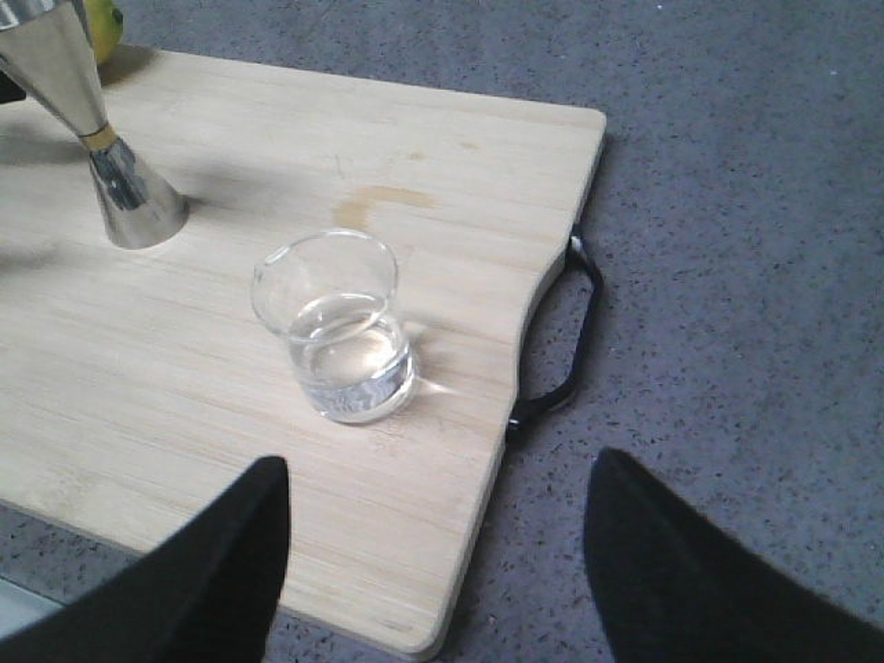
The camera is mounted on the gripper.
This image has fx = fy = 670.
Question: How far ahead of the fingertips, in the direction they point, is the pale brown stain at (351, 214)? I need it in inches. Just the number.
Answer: 9.0

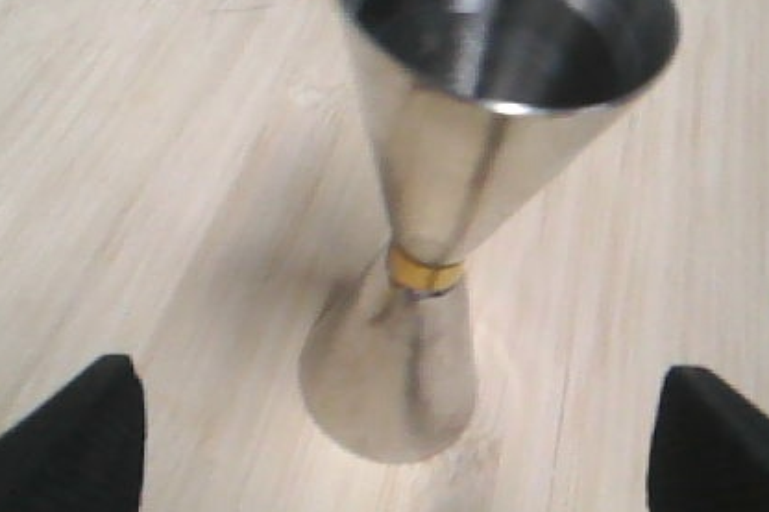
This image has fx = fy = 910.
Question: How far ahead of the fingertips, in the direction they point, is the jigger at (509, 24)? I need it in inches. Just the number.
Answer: 2.0

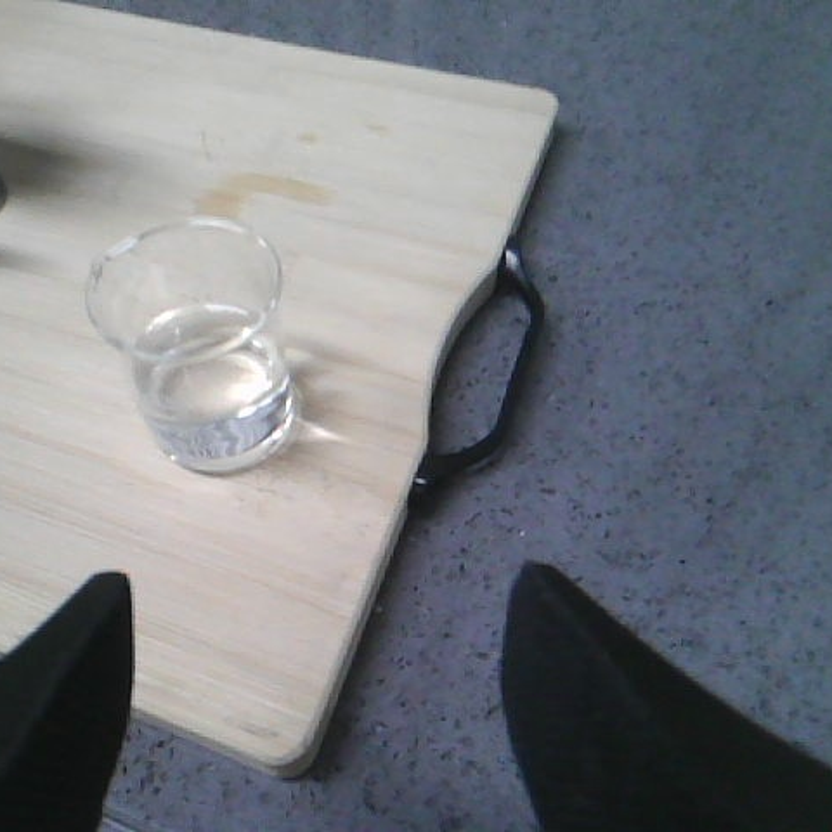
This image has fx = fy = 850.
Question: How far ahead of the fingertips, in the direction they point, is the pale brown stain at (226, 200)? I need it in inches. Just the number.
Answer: 8.9

